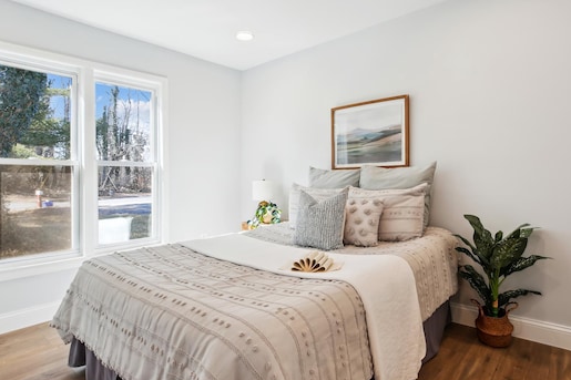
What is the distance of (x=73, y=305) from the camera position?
191 centimetres

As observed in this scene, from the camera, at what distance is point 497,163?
8.20 feet

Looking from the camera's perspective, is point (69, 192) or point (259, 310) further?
point (69, 192)

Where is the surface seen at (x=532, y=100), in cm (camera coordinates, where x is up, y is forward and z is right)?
(64, 233, 175)

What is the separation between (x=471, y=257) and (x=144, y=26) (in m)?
3.42

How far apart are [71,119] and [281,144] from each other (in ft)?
7.09

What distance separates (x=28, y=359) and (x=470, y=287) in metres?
3.28

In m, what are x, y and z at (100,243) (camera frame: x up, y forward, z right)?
(-0.52, 3.24, -1.83)

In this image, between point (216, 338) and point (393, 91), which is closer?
point (216, 338)

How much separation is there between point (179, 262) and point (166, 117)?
221 cm

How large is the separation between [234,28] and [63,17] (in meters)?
1.50

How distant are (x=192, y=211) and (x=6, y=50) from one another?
87.3 inches

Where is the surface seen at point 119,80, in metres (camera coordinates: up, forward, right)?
(1.13, 3.36, -1.72)

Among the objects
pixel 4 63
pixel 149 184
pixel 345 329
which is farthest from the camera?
pixel 149 184

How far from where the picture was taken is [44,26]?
2.78m

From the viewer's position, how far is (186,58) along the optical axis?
12.5 ft

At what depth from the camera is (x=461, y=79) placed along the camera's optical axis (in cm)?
264

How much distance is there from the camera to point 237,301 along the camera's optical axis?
131 cm

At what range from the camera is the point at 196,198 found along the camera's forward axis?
397 cm

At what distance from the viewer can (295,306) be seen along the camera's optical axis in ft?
4.08

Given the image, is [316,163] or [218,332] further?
[316,163]

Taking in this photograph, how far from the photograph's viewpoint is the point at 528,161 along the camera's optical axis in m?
2.37

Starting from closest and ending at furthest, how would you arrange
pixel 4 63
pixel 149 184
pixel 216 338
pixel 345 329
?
1. pixel 216 338
2. pixel 345 329
3. pixel 4 63
4. pixel 149 184
